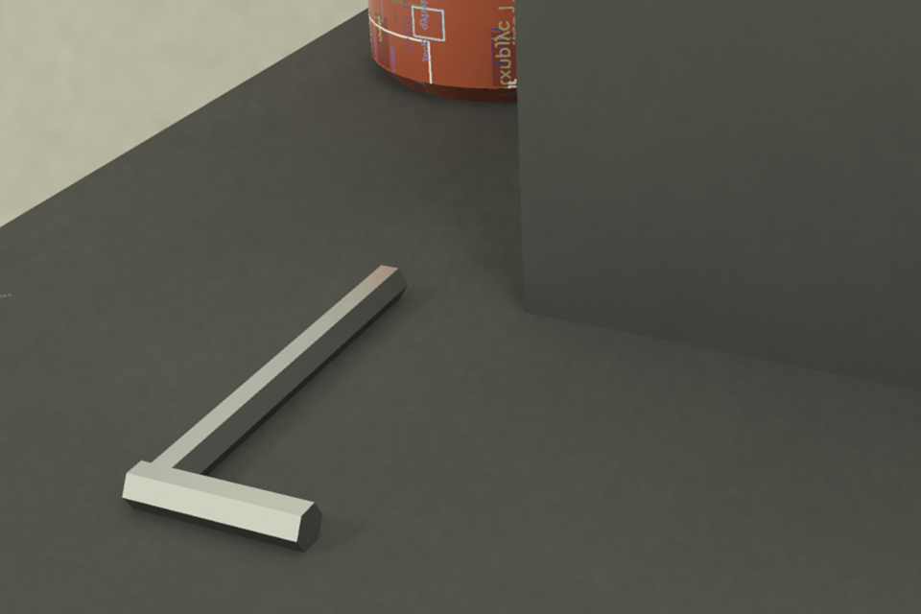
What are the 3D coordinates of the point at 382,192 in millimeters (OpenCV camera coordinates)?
(-19, -28, 367)

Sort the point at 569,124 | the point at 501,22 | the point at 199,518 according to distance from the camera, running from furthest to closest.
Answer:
1. the point at 501,22
2. the point at 569,124
3. the point at 199,518

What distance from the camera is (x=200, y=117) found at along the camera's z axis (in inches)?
16.62

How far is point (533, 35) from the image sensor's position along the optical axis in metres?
0.278

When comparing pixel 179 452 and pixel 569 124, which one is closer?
pixel 179 452

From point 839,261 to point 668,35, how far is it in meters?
0.051

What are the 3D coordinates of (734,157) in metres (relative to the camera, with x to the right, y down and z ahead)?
(0.049, -0.027, 0.269)

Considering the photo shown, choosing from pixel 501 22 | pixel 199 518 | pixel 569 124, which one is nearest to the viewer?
pixel 199 518

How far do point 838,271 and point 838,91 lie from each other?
3.4cm

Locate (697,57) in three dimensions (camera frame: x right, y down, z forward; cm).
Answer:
(4.2, -4.4, 26.4)

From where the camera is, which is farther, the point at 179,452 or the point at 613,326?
the point at 613,326

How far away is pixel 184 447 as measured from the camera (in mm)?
252

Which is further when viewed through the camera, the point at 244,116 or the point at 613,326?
the point at 244,116

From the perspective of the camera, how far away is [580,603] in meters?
0.221

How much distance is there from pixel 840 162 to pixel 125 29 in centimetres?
77.5

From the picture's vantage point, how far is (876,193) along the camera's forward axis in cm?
25.9

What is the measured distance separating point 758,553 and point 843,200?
0.069 metres

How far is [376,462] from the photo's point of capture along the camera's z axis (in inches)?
10.15

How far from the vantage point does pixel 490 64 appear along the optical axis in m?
0.411

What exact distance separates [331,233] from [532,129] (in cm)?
7.6

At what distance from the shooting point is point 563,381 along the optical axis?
28.0 cm

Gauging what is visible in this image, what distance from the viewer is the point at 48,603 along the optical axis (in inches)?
8.93

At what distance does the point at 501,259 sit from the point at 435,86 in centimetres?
10.8
